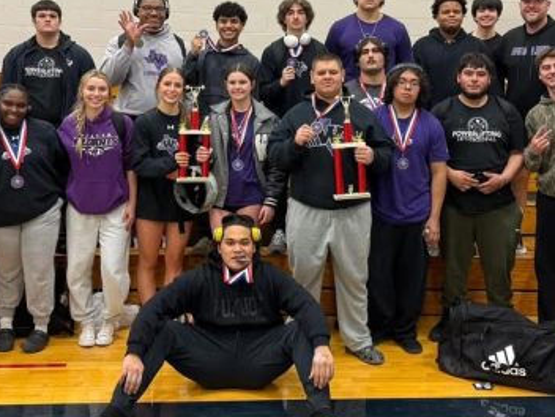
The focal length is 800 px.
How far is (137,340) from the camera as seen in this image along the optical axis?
11.6 feet

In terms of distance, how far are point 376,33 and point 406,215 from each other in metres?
1.29

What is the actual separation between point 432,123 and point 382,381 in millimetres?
1486

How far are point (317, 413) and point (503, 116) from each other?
2191 millimetres

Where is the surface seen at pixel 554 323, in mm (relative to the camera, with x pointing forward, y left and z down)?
(4156, -1433, 592)

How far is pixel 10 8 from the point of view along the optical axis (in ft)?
26.1

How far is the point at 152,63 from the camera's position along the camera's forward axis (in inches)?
197

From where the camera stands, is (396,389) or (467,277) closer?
(396,389)

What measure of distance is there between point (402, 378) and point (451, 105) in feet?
5.36

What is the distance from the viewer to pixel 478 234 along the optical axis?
476 centimetres

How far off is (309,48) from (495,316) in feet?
6.89

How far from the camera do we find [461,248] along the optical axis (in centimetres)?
479

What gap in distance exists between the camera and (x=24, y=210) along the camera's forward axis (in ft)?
14.6

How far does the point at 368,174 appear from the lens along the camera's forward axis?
177 inches

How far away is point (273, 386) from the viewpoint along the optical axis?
403 cm

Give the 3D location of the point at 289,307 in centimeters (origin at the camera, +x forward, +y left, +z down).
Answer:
(378, -6, 47)

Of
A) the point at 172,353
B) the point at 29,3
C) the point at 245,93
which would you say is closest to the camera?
the point at 172,353

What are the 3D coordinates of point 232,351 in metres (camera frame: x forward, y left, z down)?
(3.86, 0.22, 0.69)

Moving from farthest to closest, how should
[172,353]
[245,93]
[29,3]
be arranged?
[29,3]
[245,93]
[172,353]

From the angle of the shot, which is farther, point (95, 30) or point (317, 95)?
point (95, 30)

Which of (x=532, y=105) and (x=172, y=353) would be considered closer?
(x=172, y=353)

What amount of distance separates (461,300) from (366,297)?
1.70 ft

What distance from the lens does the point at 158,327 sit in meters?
3.66
